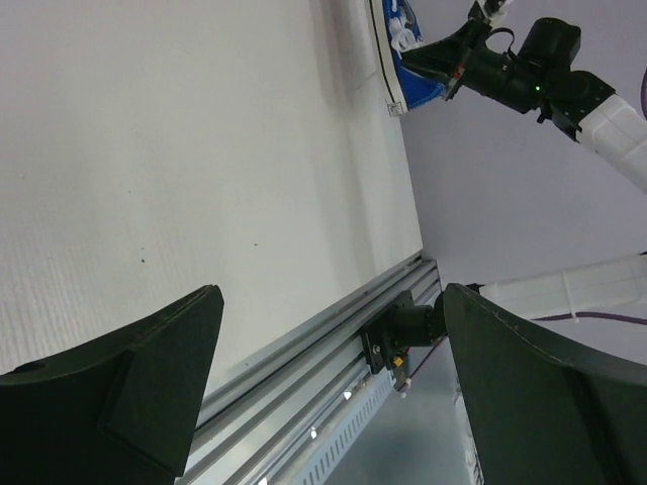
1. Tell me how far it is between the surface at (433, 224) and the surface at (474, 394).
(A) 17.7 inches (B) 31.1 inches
B
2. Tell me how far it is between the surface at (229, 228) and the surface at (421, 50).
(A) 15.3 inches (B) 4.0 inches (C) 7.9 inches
A
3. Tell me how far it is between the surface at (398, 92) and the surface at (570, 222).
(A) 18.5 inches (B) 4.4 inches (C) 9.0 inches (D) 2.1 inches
A
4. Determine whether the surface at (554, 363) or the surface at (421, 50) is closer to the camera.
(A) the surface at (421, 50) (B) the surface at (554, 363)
B
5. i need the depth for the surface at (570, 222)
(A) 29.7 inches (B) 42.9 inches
A
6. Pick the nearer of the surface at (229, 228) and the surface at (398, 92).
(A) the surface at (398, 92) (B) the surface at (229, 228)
B
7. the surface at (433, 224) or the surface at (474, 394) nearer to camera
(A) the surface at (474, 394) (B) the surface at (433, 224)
A
